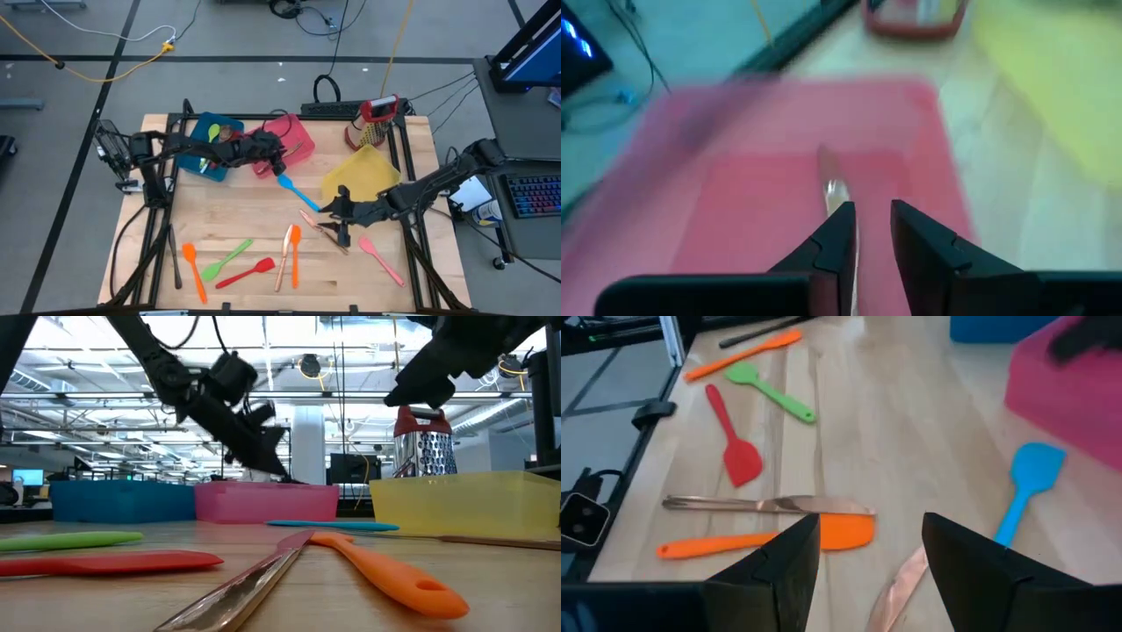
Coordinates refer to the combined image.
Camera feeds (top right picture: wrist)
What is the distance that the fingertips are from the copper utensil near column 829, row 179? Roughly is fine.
approx. 0.11 m
